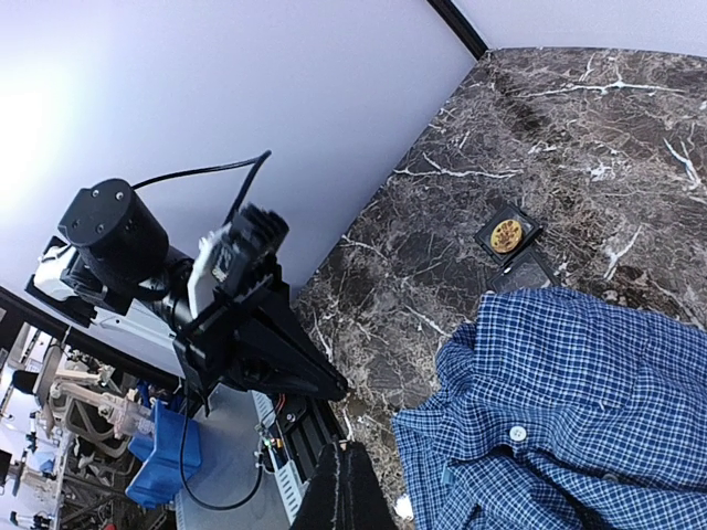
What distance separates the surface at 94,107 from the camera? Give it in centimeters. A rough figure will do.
51
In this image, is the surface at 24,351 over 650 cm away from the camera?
no
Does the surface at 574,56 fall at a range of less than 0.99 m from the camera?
yes
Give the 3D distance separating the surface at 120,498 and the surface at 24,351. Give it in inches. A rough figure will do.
68
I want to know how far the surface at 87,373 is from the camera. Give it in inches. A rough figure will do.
43
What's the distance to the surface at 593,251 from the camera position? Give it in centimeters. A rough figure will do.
34
